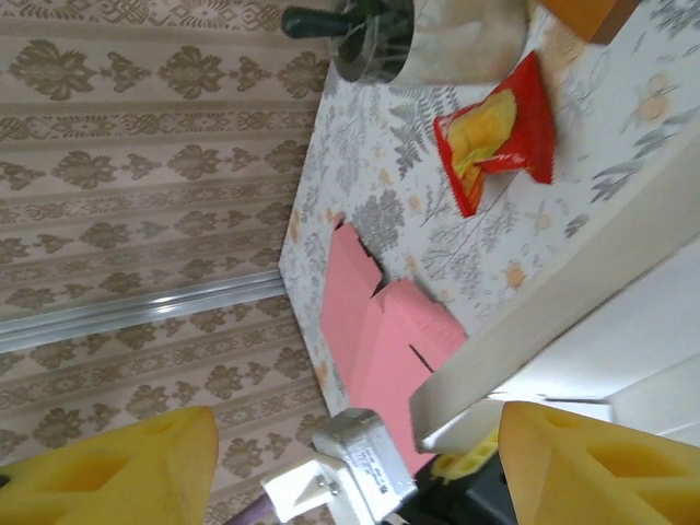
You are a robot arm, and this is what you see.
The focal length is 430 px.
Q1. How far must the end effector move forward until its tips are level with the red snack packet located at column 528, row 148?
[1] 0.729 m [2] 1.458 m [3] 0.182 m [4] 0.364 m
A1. [3] 0.182 m

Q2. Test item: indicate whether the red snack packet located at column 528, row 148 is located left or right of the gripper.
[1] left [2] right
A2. [2] right

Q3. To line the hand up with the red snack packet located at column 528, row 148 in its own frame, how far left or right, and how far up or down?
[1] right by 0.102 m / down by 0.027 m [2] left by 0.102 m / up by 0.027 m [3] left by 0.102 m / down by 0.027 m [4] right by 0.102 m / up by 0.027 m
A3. [4] right by 0.102 m / up by 0.027 m

